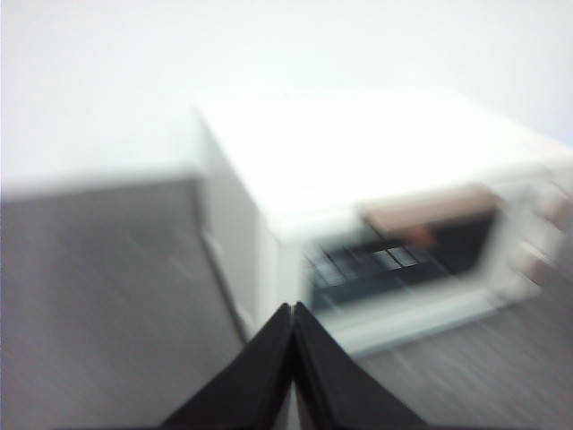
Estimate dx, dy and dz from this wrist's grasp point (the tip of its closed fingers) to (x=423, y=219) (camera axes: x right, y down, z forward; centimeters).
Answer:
(10.2, -2.6, 19.9)

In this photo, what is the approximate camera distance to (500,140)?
44.6 centimetres

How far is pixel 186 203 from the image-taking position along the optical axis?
67.5 centimetres

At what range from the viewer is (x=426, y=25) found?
29.46 inches

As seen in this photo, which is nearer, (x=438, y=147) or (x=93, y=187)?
(x=438, y=147)

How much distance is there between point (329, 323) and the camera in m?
0.396

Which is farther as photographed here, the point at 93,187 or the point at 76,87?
the point at 93,187

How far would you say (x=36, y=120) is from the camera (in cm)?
60.6

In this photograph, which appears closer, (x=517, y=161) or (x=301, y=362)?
(x=301, y=362)

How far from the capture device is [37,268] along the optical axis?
0.515 meters

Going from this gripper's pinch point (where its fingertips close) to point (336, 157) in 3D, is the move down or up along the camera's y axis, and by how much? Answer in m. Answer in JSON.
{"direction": "up", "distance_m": 0.084}

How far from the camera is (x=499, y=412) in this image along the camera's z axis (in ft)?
1.305

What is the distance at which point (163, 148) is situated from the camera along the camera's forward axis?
70.1 centimetres

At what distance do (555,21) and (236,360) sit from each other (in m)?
1.042

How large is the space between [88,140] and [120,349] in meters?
0.374

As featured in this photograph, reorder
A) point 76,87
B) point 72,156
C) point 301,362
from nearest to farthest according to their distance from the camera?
1. point 301,362
2. point 76,87
3. point 72,156

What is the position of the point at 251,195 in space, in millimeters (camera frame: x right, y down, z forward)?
(-32, -15, 312)

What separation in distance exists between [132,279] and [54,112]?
29.8 cm

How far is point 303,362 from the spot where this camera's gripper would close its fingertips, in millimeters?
31

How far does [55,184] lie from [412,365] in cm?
60.1

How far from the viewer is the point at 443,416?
15.40 inches

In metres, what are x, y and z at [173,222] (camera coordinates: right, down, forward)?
(-0.185, 0.011, 0.626)

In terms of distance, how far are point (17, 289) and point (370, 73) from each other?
2.122 feet

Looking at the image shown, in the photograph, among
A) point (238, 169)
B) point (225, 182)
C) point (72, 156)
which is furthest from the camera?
point (72, 156)

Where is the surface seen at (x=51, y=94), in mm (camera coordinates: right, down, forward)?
(-353, -177, 596)

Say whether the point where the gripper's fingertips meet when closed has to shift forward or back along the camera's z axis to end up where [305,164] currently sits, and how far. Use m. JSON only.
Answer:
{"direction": "forward", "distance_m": 0.237}

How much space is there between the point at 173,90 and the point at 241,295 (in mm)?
407
